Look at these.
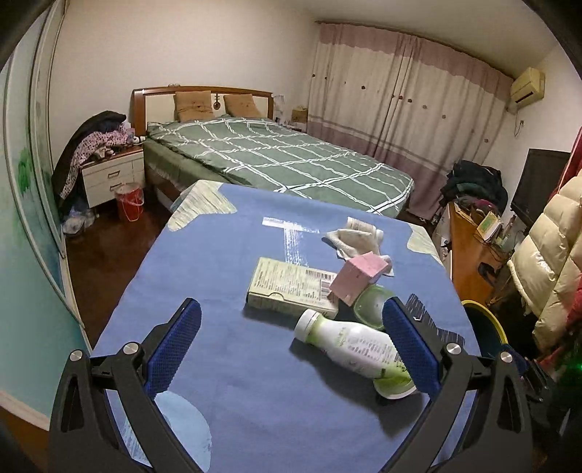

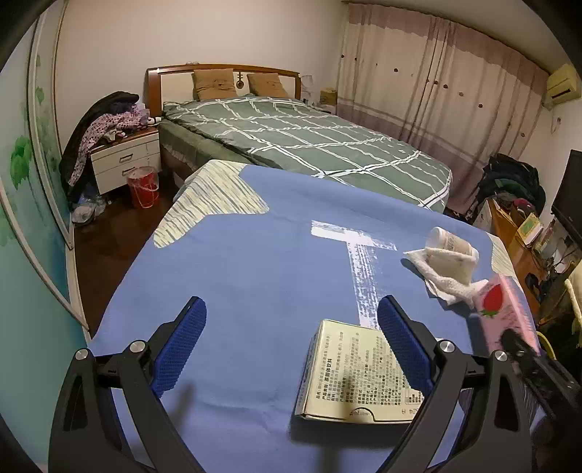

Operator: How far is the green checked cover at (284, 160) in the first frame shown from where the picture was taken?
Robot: The camera is 1466 millimetres from the green checked cover at (284, 160) in the first frame shown.
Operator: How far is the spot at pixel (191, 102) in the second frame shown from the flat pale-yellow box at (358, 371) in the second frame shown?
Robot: Close to 2130 millimetres.
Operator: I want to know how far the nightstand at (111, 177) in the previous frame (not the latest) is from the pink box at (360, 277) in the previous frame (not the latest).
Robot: The distance is about 1953 millimetres.
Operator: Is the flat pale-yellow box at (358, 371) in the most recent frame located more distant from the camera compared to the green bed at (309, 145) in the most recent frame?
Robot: no
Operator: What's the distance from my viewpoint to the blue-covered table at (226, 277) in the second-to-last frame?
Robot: Its depth is about 320 millimetres.
